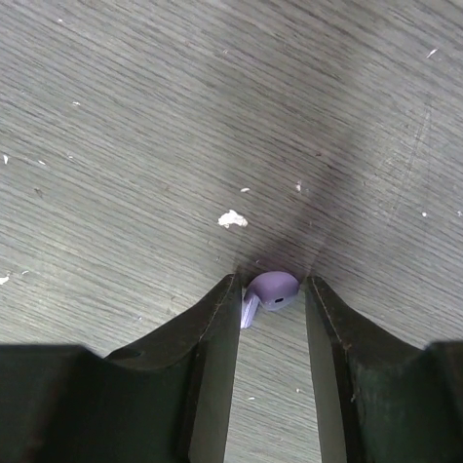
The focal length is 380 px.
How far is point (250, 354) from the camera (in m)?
0.17
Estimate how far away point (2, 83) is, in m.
0.12
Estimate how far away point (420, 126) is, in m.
0.12
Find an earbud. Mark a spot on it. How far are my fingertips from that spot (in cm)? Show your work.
Where the fingertips would meet: at (272, 284), depth ~ 14.9 cm
Earbud: at (274, 289), depth ~ 14.5 cm
Ahead = object depth - fingertip depth = 14.5 - 14.9 = -0.4 cm
Right of the fingertips ~ 0.1 cm
Down from the fingertips ~ 0.2 cm
Straight-line distance = sqrt(ahead**2 + right**2 + down**2) = sqrt((-0.4)**2 + 0.1**2 + 0.2**2) = 0.5 cm
